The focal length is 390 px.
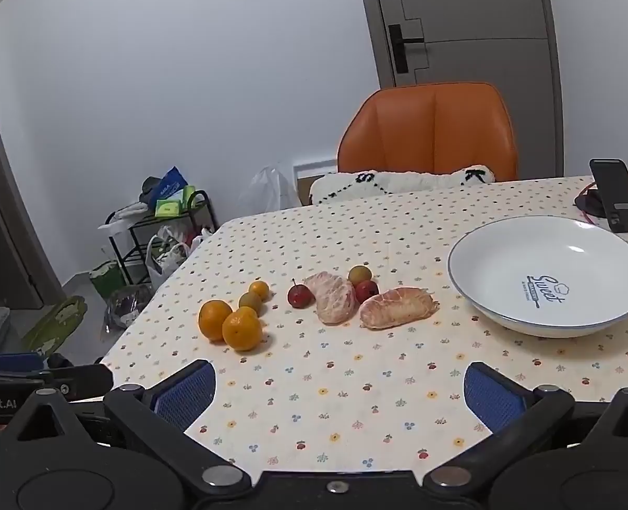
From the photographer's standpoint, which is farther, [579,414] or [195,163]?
[195,163]

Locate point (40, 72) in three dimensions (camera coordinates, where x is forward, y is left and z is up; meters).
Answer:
(1.865, 1.793, 1.197)

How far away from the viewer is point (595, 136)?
4.072ft

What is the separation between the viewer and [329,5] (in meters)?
1.533

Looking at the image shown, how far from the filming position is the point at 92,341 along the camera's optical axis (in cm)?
189.4

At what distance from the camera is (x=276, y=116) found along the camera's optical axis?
183.6 cm

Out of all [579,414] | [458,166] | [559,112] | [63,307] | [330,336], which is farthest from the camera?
[63,307]

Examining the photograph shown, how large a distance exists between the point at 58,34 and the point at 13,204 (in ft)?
3.821

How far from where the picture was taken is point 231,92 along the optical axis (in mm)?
1811

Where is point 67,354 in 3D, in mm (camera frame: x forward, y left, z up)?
(1816, 1390, -535)

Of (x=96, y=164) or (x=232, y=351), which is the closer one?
(x=232, y=351)

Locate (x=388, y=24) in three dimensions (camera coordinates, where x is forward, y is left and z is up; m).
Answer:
(1.519, -0.321, 1.049)

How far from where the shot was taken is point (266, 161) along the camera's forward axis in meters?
1.956

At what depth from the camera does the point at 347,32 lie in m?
1.584

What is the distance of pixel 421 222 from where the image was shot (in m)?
0.545

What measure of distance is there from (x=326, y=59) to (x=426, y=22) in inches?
19.59

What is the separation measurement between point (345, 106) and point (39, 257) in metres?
2.272

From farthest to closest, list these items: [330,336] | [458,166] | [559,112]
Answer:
[559,112], [458,166], [330,336]

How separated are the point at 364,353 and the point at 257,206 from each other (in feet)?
5.007

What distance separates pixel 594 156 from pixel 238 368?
64.36 inches

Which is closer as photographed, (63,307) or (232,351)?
(232,351)

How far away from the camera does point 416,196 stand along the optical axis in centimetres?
63.7

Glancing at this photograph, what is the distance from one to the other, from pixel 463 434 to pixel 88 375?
24.6 centimetres
